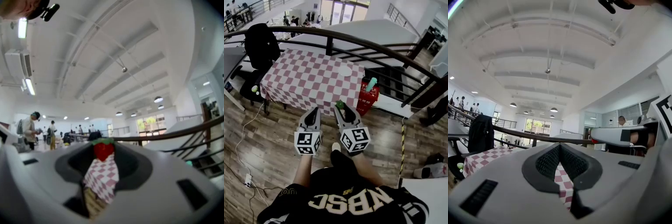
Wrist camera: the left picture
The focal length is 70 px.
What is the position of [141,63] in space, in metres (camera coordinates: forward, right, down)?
(2.630, 1.472, -2.293)

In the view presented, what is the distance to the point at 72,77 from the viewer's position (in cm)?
260.0

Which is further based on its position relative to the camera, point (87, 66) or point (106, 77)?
point (106, 77)

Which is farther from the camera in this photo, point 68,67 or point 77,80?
point 77,80

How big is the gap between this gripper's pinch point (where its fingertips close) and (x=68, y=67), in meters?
2.816

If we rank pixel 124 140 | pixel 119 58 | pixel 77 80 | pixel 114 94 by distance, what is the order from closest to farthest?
pixel 124 140, pixel 119 58, pixel 77 80, pixel 114 94

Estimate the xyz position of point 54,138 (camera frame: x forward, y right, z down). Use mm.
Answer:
(2436, -2796, 1386)

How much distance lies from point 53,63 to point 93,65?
5.448ft

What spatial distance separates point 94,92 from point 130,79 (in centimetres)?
257.6

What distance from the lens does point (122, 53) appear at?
6.079 feet

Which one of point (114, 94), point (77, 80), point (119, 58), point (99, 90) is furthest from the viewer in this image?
point (114, 94)

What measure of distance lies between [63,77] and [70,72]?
1.659 feet

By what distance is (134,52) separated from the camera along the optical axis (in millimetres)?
2043

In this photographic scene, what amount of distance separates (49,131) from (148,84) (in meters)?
6.488

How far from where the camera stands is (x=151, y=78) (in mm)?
3769

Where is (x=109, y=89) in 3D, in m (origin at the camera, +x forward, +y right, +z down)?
(4.251, -0.170, -1.502)

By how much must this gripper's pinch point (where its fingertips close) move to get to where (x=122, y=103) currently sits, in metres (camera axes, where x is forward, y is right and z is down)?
(6.572, 1.073, -0.913)

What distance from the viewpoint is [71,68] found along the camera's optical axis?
1.872 meters

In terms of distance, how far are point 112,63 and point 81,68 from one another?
132.0 cm

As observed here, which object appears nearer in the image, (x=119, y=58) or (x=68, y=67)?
(x=68, y=67)

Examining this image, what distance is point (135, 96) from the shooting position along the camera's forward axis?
5.815m

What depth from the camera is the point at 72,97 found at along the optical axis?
439.8cm

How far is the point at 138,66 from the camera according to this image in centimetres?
276.5

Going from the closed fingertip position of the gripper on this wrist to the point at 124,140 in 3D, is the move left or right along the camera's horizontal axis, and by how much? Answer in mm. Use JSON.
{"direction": "right", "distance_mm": 242}

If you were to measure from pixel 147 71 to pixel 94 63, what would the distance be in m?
2.828

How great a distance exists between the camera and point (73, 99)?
441.4 centimetres

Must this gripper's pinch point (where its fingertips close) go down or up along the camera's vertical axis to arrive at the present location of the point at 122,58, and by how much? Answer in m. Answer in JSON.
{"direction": "up", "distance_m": 2.267}
